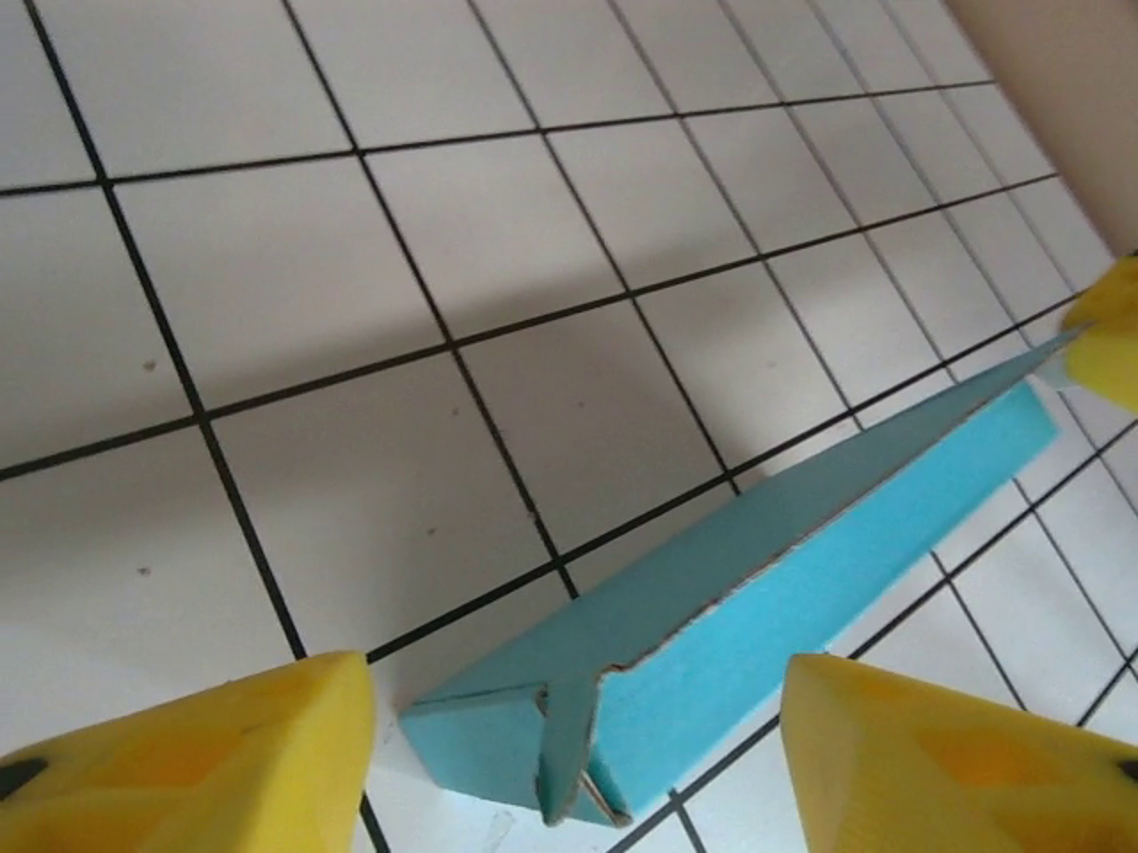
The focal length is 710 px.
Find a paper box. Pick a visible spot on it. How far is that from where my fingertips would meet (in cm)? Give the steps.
Where the fingertips would meet: pixel (576, 686), depth ≈ 9.4 cm
Paper box: pixel (591, 711), depth ≈ 11.2 cm
Forward = object depth − fingertip depth = 11.2 − 9.4 = 1.8 cm
Right of the fingertips ≈ 0.3 cm
Down from the fingertips ≈ 1.1 cm
Total distance = √(forward² + right² + down²) = √(1.8² + 0.3² + 1.1²) = 2.1 cm
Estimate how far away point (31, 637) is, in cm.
20.3
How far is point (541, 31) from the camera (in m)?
0.392
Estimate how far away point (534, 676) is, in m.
0.152
